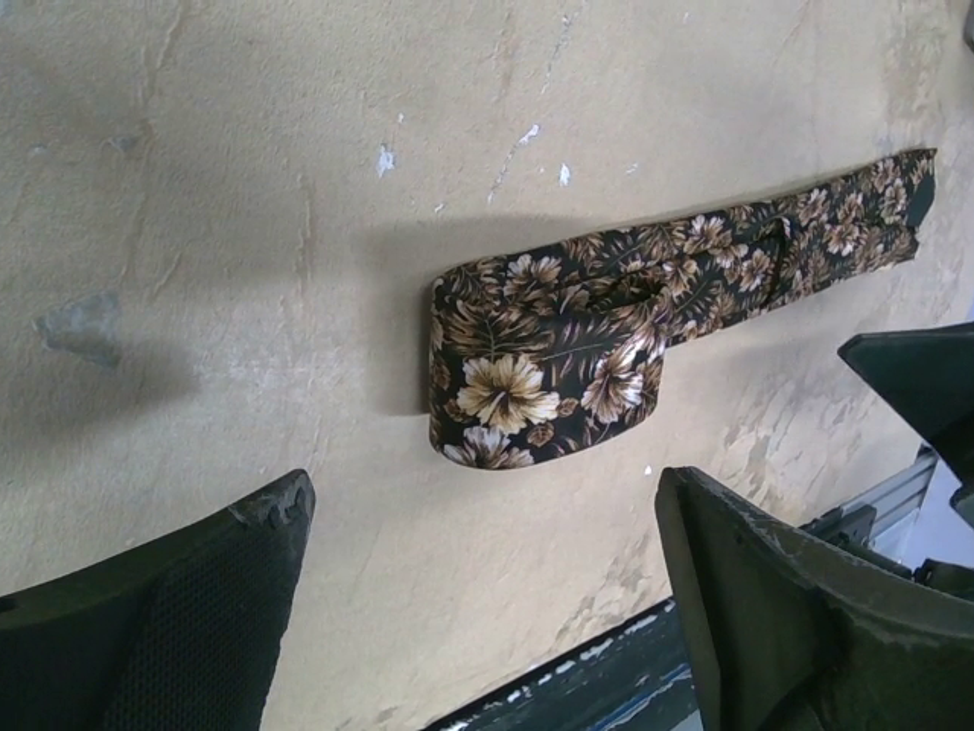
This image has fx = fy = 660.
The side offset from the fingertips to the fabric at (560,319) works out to 0.016 meters to the right.
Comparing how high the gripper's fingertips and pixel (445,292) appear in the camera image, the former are lower.
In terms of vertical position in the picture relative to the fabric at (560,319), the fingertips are further down.
